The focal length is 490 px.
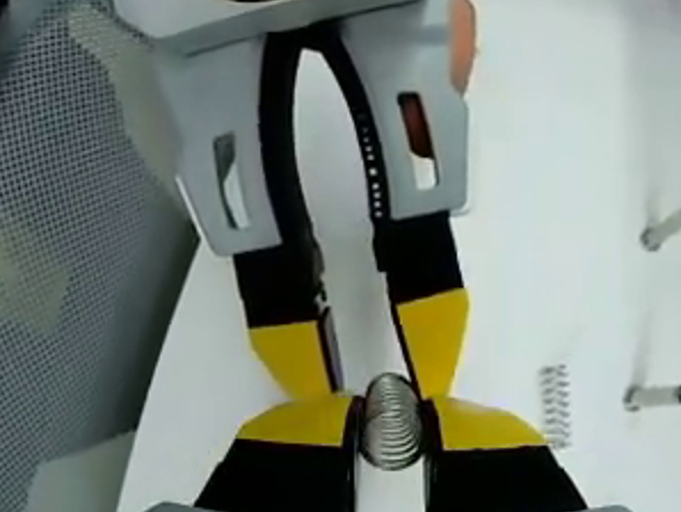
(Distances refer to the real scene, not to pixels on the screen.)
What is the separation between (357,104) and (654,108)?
0.32 metres

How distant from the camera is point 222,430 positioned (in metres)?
0.27

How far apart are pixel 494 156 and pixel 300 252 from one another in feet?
0.73

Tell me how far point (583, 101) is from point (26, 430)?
1.468ft

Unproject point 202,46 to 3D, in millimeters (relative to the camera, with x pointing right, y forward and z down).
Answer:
(-38, 117, -54)

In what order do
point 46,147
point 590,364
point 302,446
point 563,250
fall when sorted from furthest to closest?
point 563,250 > point 590,364 > point 46,147 > point 302,446

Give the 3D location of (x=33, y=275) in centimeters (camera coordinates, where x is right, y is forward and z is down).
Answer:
(-17.4, 23.5, 1.7)

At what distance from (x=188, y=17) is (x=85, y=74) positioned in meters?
0.18

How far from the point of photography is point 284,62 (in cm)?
12.8

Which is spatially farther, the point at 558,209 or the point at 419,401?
the point at 558,209

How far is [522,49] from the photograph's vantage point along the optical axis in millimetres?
341

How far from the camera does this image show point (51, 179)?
234 mm

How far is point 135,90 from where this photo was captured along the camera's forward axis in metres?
0.26

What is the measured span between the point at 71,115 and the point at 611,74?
0.39 m

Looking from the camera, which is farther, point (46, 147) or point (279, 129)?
point (46, 147)

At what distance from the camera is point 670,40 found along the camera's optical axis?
0.34 meters

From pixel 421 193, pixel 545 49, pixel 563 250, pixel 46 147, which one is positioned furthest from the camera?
pixel 545 49

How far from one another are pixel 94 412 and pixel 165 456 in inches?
2.40

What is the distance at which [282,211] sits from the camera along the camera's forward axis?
0.436ft

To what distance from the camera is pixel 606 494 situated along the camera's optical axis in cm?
24.3

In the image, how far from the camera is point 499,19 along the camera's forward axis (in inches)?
13.86

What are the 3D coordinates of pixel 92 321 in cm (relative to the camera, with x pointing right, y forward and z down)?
(-15.5, 27.4, 4.5)

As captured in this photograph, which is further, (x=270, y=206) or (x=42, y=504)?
(x=42, y=504)
